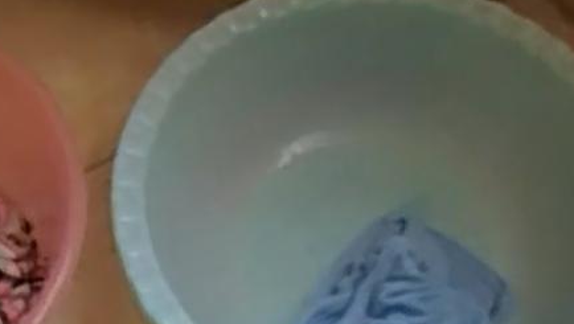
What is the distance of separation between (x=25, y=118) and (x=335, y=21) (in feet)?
0.86

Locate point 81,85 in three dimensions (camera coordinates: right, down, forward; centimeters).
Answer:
(-18.5, -6.9, 95.2)

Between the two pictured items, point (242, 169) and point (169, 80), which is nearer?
point (169, 80)

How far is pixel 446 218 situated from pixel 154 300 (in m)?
0.29

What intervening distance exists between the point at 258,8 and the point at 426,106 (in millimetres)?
158

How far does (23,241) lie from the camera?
82.5 cm

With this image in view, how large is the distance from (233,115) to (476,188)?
0.21 meters

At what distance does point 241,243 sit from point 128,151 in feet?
0.55

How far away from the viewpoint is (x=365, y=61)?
2.814ft

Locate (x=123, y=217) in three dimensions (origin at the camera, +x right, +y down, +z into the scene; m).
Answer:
(-0.114, 0.039, 0.738)

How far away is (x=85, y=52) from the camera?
1004 millimetres

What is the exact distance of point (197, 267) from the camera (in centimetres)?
89.9

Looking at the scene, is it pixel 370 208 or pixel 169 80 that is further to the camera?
pixel 370 208

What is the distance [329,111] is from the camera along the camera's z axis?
2.879ft

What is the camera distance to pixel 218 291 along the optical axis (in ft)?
2.95

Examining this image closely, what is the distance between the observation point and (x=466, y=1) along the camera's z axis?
845mm

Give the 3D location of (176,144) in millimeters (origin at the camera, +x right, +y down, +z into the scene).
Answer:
(-91, -14, 871)

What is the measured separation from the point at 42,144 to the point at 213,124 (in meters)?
0.14

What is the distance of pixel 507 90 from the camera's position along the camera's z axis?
842mm

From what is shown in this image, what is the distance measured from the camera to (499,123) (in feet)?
2.80
